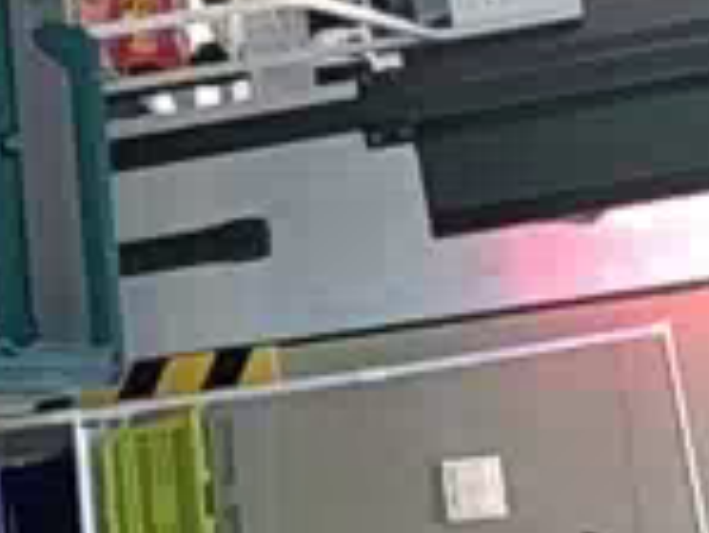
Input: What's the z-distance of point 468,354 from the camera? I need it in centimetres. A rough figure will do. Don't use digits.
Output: Two hundred nineteen centimetres
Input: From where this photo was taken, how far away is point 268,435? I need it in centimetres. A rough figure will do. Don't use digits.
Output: Two hundred twenty-two centimetres
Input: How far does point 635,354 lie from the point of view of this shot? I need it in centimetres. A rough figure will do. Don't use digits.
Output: Two hundred fourteen centimetres
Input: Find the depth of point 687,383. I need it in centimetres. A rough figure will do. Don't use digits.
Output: Two hundred thirteen centimetres
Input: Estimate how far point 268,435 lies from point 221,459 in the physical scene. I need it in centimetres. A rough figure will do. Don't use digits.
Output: Eleven centimetres
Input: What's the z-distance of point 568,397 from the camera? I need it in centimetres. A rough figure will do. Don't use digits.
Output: Two hundred fifteen centimetres
